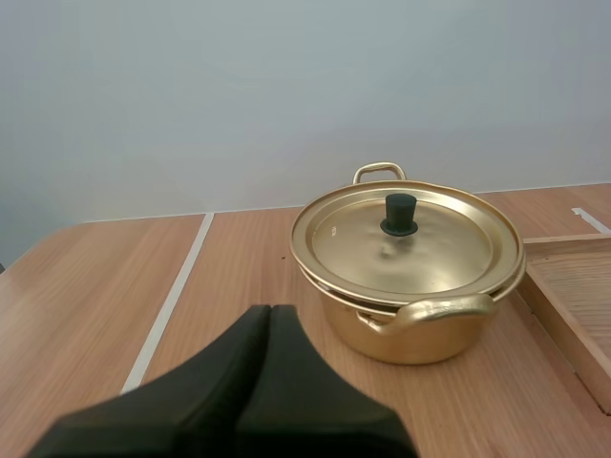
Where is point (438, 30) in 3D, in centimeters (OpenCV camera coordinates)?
(13.5, -21.1, 39.2)

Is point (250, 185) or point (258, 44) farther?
point (250, 185)

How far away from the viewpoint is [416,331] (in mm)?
229

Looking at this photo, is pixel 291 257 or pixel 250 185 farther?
pixel 250 185

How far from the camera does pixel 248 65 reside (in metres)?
0.408

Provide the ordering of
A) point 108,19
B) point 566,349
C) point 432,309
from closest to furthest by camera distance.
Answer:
point 432,309, point 566,349, point 108,19

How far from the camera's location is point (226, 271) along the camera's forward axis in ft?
1.267

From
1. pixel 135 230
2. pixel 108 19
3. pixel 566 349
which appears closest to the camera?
pixel 566 349

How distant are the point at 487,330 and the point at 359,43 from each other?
0.312 m

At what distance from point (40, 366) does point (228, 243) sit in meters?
0.207

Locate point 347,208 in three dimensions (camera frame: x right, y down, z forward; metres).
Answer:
(0.032, -0.018, 0.335)

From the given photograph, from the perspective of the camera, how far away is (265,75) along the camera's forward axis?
41.5 cm

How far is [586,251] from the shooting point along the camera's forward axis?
0.346 meters

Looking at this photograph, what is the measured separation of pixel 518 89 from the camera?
42.5cm

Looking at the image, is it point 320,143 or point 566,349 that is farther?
point 320,143

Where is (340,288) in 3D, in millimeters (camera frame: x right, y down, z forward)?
(18, 38, 235)

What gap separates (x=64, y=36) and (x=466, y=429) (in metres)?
0.510

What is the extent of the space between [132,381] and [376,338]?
0.183m

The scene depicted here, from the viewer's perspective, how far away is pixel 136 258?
425mm

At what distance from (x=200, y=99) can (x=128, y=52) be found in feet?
0.284

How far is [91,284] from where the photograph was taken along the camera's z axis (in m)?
0.386

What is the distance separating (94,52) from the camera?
39.8 centimetres

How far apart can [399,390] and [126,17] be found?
0.434 m
